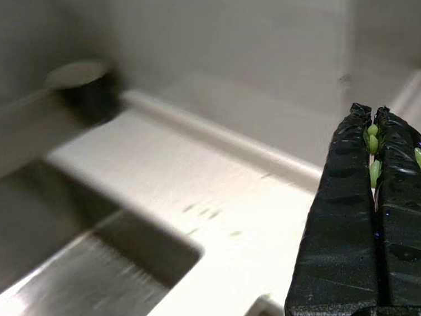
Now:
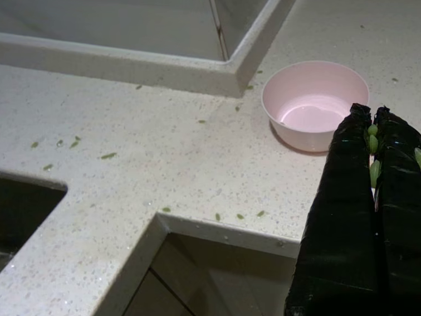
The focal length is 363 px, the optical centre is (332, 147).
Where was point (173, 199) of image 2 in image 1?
[274, 286]
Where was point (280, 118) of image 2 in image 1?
hidden
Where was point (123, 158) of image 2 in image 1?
[245, 237]
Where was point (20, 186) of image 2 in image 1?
[169, 237]
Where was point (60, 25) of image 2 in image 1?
[225, 120]
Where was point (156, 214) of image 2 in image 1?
[259, 298]
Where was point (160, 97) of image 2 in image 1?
[280, 190]
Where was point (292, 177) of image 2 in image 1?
hidden
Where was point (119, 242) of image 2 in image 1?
[231, 312]
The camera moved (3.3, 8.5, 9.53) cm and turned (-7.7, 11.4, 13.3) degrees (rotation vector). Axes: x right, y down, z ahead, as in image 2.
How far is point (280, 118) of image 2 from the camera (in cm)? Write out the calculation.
In image 1: hidden, so can't triangulate
Depth by eye ≈ 43.2 cm
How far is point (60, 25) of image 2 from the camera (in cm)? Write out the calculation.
In image 1: (225, 120)
Lens distortion: small
Without the rotation = (225, 120) rotated by (7.7, -11.4, -13.3) degrees = (129, 103)
Parallax in y = 103 - 25 = 78 px
Pixels from centre = 103 - 147 = -44 px
Depth = (focal length * move down - pixels from centre * move ahead) / parallax = (363 * 8.5 - (-44) * 9.53) / 78 = (3085.5 - (-419.32)) / 78 = 3504.82 / 78 = 44.9 cm
